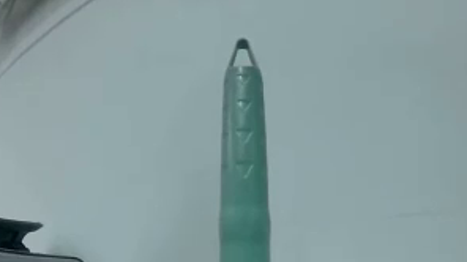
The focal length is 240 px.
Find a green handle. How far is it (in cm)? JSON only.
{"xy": [245, 224], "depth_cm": 9.5}
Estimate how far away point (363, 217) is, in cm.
36.8
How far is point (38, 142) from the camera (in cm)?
65.6
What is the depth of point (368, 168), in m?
0.378
